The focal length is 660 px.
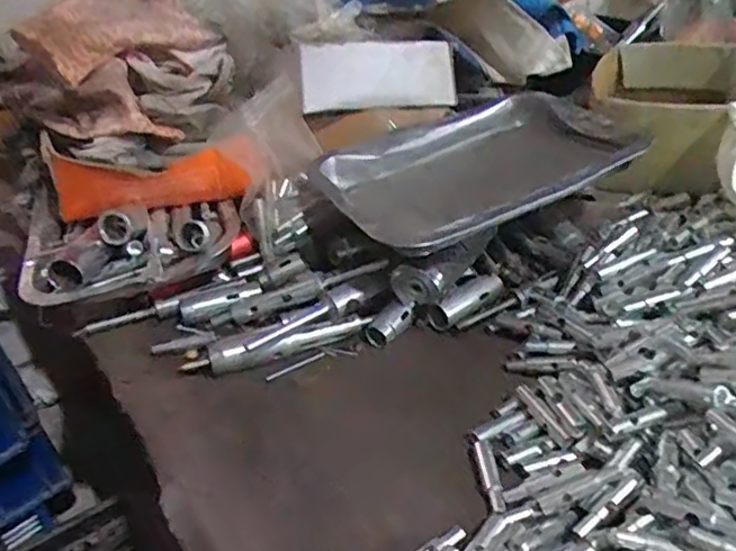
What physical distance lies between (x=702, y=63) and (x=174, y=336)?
626mm

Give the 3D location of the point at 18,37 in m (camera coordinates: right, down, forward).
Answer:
(-0.278, -0.189, 0.527)

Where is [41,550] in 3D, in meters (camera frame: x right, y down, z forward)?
(-0.389, 0.327, 0.787)

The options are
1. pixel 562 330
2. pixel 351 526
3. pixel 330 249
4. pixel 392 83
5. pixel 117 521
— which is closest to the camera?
pixel 351 526

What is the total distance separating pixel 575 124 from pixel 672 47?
21.3cm

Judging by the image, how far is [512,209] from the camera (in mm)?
488

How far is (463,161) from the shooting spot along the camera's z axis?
0.618 m

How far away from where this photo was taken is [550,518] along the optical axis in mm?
382

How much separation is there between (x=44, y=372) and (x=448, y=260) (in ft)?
3.437

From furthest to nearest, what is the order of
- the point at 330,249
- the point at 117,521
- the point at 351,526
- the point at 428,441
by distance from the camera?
the point at 117,521
the point at 330,249
the point at 428,441
the point at 351,526

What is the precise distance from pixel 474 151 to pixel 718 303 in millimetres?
268

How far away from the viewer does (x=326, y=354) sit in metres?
0.525

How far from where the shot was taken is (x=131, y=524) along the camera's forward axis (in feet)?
2.638

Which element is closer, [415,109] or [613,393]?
[613,393]

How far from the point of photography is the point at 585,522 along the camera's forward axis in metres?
0.373

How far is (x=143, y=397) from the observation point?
1.630ft

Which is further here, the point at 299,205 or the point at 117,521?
the point at 117,521

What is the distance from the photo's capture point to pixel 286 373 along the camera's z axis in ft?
1.653

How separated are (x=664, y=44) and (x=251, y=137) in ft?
1.555

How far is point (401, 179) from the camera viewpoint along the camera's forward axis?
603 mm

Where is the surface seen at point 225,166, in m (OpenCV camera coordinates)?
(-0.122, -0.093, 0.569)

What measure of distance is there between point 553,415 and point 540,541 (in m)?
0.091

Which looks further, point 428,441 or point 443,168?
point 443,168
